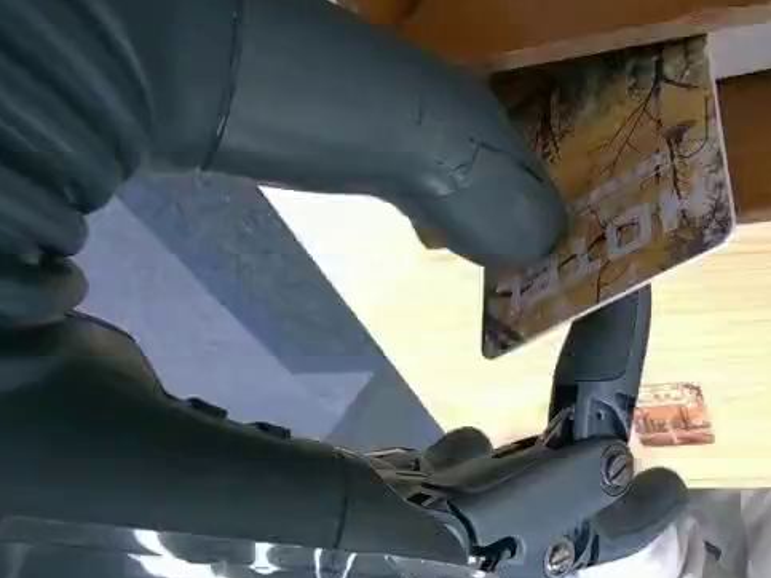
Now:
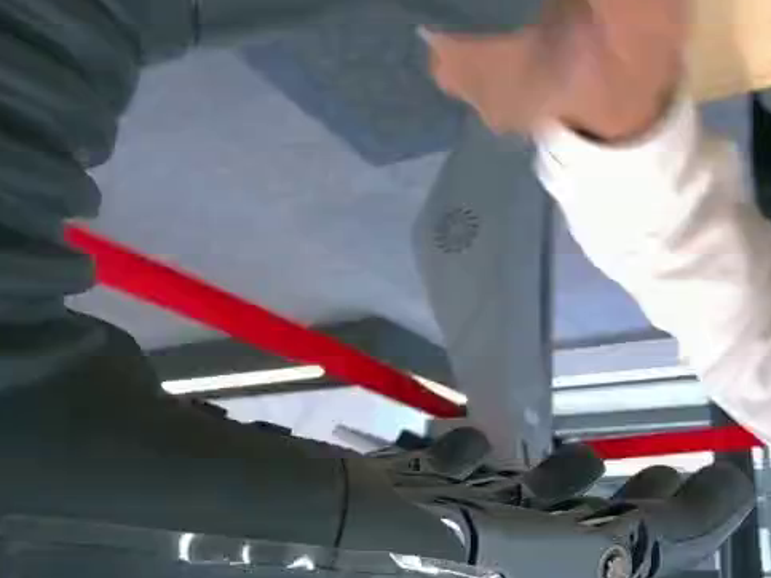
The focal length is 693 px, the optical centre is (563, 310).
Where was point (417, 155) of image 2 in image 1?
[334, 371]
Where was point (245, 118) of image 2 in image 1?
[169, 309]
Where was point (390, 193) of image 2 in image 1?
[300, 399]
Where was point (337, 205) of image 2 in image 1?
[244, 400]
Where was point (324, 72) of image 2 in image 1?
[258, 287]
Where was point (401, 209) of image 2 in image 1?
[308, 415]
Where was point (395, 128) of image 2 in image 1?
[317, 345]
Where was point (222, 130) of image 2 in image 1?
[143, 314]
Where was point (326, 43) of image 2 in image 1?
[265, 264]
